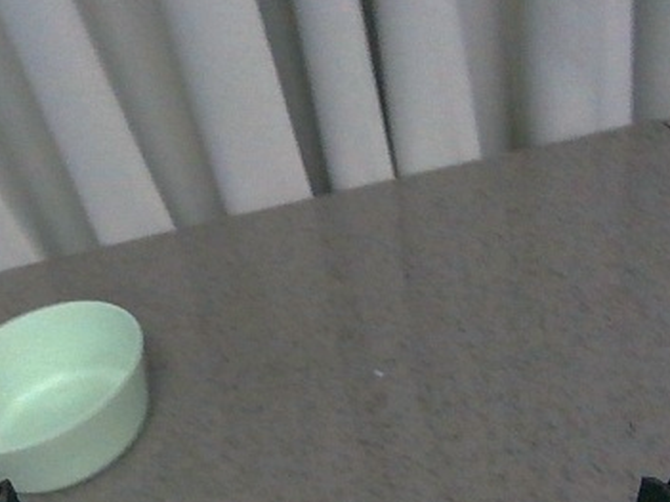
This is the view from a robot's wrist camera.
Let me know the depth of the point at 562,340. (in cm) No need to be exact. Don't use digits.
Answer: forty-two centimetres
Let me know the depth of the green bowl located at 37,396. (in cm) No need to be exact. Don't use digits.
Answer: forty-four centimetres
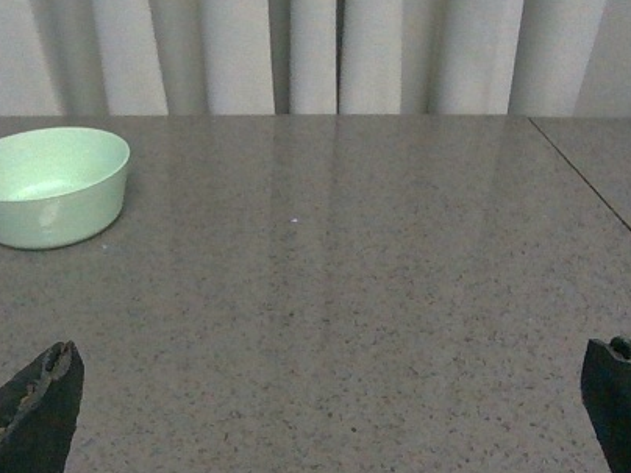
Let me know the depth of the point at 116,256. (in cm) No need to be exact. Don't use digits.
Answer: forty centimetres
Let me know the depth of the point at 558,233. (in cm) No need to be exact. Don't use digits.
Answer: forty-five centimetres
